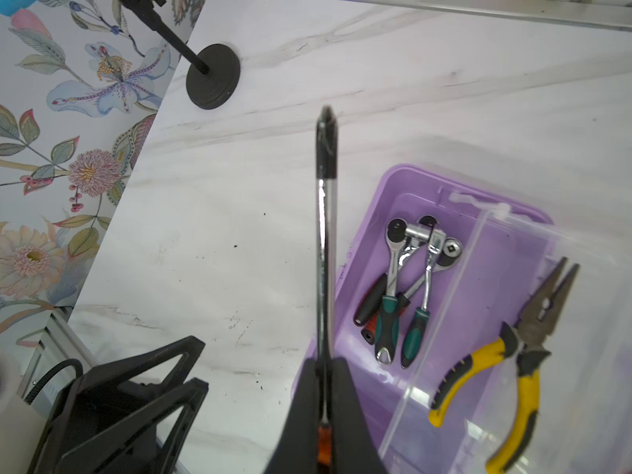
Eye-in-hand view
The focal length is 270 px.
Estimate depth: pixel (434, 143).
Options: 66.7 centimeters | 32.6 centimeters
32.6 centimeters
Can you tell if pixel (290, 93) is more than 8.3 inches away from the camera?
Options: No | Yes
Yes
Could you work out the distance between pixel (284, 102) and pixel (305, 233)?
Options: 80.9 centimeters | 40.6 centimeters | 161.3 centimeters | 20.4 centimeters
20.4 centimeters
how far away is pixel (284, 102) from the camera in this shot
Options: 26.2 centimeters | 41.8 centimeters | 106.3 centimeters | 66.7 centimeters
41.8 centimeters
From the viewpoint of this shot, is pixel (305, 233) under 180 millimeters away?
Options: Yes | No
No
